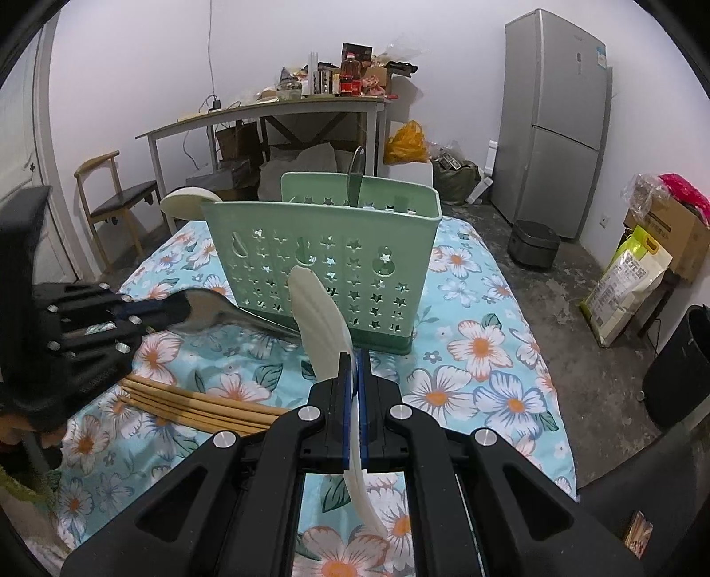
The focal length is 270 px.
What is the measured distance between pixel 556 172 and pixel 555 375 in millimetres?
1341

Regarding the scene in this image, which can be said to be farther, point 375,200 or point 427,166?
point 427,166

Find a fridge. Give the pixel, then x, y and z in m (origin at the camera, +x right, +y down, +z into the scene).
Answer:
(550, 120), at (1.219, -1.058, 1.077)

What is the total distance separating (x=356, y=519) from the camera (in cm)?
13.5

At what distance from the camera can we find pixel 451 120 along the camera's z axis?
5.658ft

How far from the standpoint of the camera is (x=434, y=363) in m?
0.235

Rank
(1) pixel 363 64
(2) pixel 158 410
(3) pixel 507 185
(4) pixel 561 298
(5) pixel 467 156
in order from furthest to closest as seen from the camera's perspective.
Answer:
(5) pixel 467 156 → (3) pixel 507 185 → (1) pixel 363 64 → (4) pixel 561 298 → (2) pixel 158 410

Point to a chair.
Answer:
[116,200]

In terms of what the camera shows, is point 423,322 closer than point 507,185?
Yes

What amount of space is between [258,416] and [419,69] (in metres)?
2.313

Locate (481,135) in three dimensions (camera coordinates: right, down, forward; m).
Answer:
(1.034, -1.258, 1.727)

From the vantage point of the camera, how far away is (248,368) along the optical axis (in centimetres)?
22.4

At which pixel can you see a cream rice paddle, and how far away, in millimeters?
(322, 324), 134 millimeters

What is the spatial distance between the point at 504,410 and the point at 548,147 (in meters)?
1.802

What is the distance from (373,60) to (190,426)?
2.109 metres

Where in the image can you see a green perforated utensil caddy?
[324,271]

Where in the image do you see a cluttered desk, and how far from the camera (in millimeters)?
[266, 111], 830 millimeters

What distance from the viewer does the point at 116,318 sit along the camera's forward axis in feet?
0.430

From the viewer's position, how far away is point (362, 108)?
2.602ft

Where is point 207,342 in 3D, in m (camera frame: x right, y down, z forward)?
(-0.147, 0.050, 0.249)

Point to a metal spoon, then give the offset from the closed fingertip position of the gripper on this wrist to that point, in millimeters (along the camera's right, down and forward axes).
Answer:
(231, 313), offset (-102, -20, 85)

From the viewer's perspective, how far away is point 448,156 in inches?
67.33

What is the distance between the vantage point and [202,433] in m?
0.173
